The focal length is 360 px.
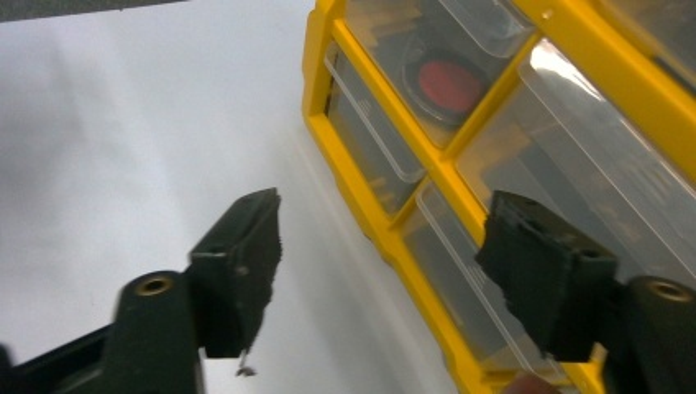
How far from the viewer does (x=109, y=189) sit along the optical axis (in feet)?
0.892

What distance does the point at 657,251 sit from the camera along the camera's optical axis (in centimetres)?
11.6

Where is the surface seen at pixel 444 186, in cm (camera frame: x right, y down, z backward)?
(5.2, -0.5, -19.3)

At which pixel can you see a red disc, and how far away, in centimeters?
[450,84], 16.9 centimeters

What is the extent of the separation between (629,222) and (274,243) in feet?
0.391

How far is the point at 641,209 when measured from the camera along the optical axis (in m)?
0.109

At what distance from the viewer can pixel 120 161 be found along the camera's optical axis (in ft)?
0.932

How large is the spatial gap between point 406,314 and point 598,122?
0.647ft

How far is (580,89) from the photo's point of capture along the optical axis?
0.115 meters

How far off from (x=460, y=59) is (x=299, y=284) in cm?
18.7

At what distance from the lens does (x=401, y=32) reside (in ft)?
0.607

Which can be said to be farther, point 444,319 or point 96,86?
point 96,86

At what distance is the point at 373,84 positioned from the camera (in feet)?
0.713

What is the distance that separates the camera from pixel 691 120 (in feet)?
0.313

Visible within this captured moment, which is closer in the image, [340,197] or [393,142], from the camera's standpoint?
[393,142]

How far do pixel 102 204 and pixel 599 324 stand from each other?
305 mm

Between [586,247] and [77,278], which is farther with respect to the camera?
[77,278]

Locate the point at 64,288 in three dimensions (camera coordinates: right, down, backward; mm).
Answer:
(-188, 61, -235)
